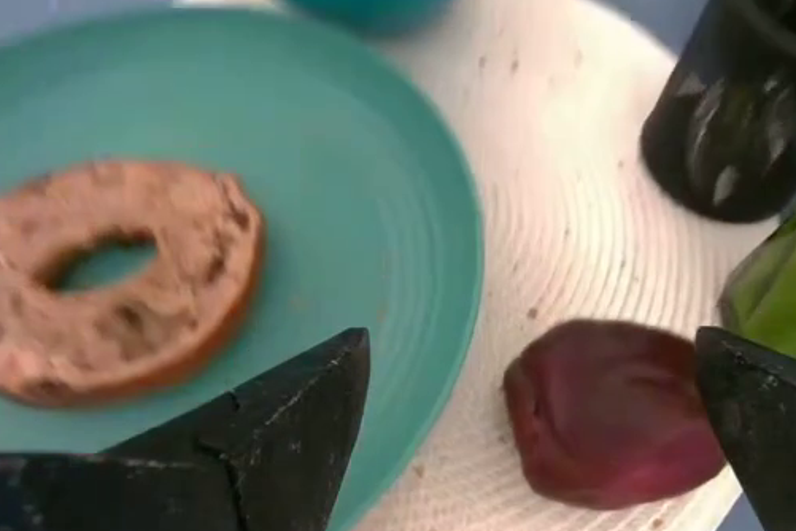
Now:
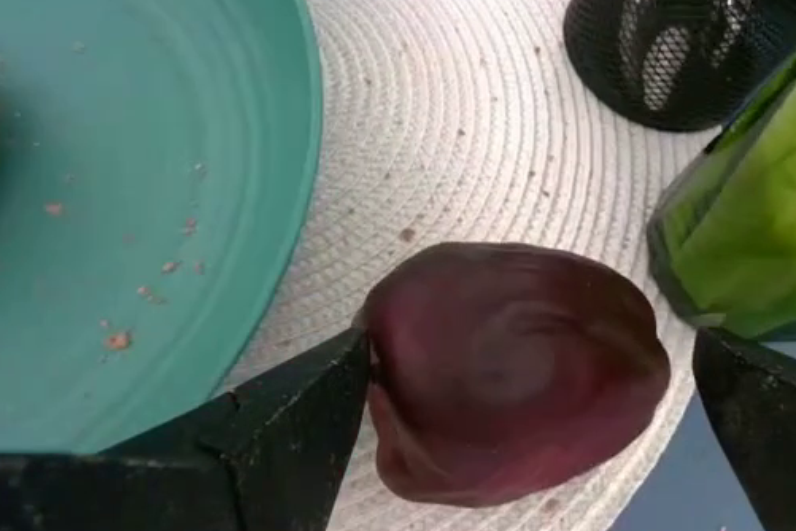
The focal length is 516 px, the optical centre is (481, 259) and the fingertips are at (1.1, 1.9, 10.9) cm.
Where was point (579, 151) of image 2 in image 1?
[659, 243]
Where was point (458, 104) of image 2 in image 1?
[563, 209]
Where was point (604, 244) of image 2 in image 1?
[685, 316]
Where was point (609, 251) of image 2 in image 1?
[689, 322]
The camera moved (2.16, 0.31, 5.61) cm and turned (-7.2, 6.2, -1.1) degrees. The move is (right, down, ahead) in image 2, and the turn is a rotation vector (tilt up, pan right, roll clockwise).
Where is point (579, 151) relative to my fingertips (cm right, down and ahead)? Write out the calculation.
In image 1: (659, 243)
Lens distortion: small
Corrected for the turn = (659, 243) rotated by (7.2, -6.2, 1.1) degrees = (601, 182)
Disparity in y = 182 - 151 = 31 px
Pixels from centre = 182 - 259 = -77 px
Depth = (focal length * move down - pixels from centre * move ahead) / disparity = (516 * 0.31 - (-77) * 5.61) / 31 = (159.96 - (-431.97)) / 31 = 591.93 / 31 = 19.1 cm
Right of the camera = (x - centre x) * depth / focal length = (579 - 481) * 19.1 / 516 = 3.6 cm
Down from the camera = (y - centre y) * depth / focal length = (151 - 259) * 19.1 / 516 = -4.0 cm
From the fingertips = (right, down, depth) - fingertips = (3.6, -4.0, 19.1) - (1.1, 1.9, 10.9) = (2.5, -5.9, 8.2) cm
Between the fingers? no
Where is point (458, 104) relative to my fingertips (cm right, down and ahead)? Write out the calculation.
In image 1: (563, 209)
Lens distortion: small
Corrected for the turn = (563, 209) rotated by (7.2, -6.2, 1.1) degrees = (509, 144)
Disparity in x = 509 - 458 = 51 px
Pixels from centre = 509 - 481 = 28 px
Depth = (focal length * move right - pixels from centre * move ahead) / disparity = (516 * 2.16 - 28 * 5.61) / 51 = (1114.56 - 157.08) / 51 = 957.48 / 51 = 18.8 cm
Right of the camera = (x - centre x) * depth / focal length = (458 - 481) * 18.8 / 516 = -0.8 cm
Down from the camera = (y - centre y) * depth / focal length = (104 - 259) * 18.8 / 516 = -5.6 cm
From the fingertips = (right, down, depth) - fingertips = (-0.8, -5.6, 18.8) - (1.1, 1.9, 10.9) = (-1.9, -7.5, 7.9) cm
Between the fingers? no
